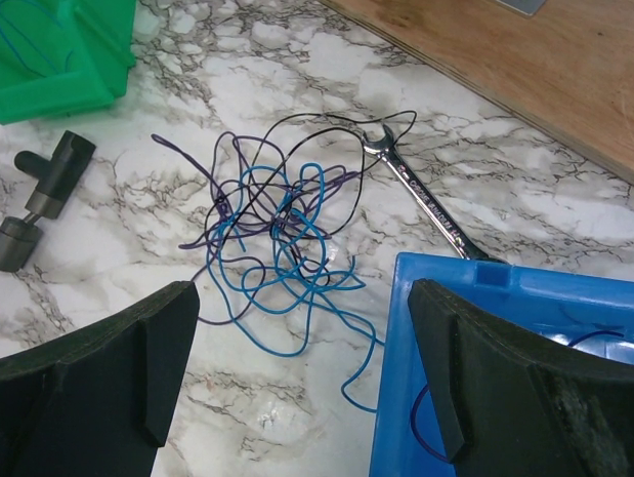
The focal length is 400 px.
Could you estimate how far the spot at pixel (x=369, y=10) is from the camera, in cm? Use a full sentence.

The distance from the camera to the spot at pixel (x=369, y=10) is 31.3 centimeters.

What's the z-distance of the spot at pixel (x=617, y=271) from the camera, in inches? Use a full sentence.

From the lens, the spot at pixel (x=617, y=271) is about 9.4 inches away.

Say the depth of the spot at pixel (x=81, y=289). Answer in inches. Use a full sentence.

The spot at pixel (x=81, y=289) sits 12.9 inches from the camera.

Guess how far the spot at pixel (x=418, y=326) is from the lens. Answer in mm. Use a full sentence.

From the viewpoint of this photo, the spot at pixel (x=418, y=326) is 147 millimeters away.

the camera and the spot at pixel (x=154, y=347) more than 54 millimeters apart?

Yes.

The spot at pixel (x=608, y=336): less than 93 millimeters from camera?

No.

